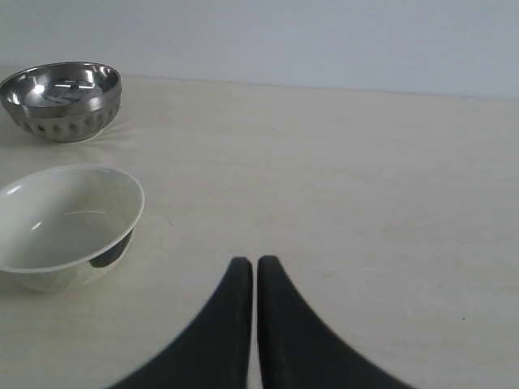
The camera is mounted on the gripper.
Compared with the jaws, is the white bowl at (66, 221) on the left or the right? Return JSON. -> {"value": "left"}
Where along the depth axis is the white bowl, counting from the camera (cm)? Return JSON. -> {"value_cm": 38.1}
